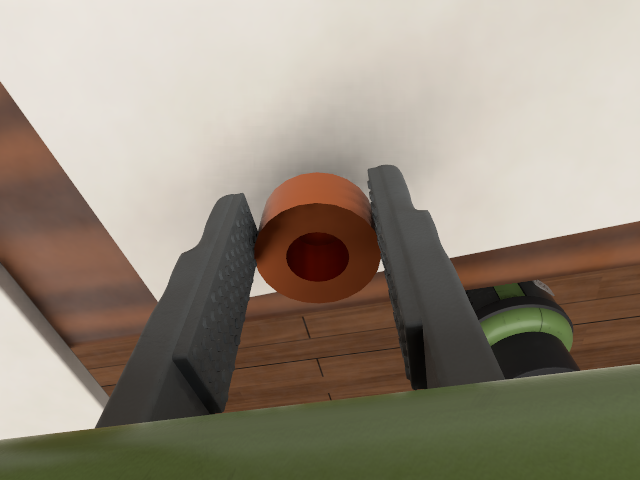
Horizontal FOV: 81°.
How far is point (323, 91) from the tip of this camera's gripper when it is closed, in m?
0.042

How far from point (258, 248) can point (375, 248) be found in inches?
1.57

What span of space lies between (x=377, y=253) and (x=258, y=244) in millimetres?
41

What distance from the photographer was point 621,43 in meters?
0.141

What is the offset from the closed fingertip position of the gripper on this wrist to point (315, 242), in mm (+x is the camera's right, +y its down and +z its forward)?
(1, 19, 8)

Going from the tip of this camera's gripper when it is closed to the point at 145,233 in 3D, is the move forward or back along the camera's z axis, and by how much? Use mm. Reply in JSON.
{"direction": "forward", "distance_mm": 46}

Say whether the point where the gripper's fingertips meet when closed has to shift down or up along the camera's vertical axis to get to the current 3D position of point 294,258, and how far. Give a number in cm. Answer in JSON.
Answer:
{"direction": "down", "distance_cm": 2.5}

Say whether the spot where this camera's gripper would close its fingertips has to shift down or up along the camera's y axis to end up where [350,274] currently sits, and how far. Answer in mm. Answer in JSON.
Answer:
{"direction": "down", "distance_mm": 31}

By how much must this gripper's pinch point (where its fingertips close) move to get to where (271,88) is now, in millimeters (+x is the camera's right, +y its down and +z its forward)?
(-16, -42, 5)

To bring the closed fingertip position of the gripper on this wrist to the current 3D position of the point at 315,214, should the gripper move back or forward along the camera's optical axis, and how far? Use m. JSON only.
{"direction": "back", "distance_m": 0.025}

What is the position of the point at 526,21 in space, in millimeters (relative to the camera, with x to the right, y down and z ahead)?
(75, -80, 137)

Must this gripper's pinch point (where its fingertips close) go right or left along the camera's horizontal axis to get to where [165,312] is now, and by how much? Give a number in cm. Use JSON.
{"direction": "left", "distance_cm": 3.3}

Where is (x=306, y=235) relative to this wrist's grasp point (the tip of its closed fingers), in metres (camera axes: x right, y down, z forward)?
(-0.002, 0.017, 0.006)

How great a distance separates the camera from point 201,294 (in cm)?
9.1

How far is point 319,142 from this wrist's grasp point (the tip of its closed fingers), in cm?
3.0

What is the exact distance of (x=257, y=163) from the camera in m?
0.169

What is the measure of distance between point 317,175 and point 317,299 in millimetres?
46

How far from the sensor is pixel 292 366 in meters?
1.501

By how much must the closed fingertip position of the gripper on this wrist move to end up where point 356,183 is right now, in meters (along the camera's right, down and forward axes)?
(0.020, -0.008, 0.030)

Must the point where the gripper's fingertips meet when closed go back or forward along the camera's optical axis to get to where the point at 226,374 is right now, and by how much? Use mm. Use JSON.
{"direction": "back", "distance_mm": 54}
